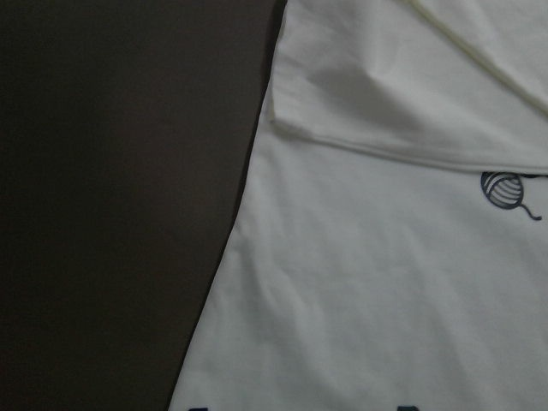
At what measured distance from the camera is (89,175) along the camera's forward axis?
0.217 meters

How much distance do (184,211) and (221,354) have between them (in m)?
0.080

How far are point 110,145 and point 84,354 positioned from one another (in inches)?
4.40

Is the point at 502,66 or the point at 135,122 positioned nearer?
the point at 135,122

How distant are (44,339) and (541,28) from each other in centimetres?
37.0

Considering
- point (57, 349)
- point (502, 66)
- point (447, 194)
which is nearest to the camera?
point (57, 349)

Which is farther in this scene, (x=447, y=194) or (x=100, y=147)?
(x=447, y=194)

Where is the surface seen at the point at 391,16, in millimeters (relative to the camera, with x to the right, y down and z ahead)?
(78, -126, 263)

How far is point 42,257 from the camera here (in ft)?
0.680

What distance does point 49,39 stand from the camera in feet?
0.743

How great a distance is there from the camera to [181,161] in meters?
0.226

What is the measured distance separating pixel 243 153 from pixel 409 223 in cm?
10.8

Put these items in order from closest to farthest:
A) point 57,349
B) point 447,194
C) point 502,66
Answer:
1. point 57,349
2. point 447,194
3. point 502,66

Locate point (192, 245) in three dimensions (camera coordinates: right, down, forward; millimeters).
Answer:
(-45, 21, 220)

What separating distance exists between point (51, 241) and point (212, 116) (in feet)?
0.363

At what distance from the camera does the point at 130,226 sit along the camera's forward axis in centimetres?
21.6

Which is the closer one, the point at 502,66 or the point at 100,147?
the point at 100,147

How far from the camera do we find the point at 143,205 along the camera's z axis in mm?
219

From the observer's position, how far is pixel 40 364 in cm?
19.9

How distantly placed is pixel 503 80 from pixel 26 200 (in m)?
0.302

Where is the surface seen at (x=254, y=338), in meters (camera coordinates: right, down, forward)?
(-0.011, 0.071, 0.216)

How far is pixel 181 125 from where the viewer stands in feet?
0.754

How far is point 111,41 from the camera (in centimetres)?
23.2
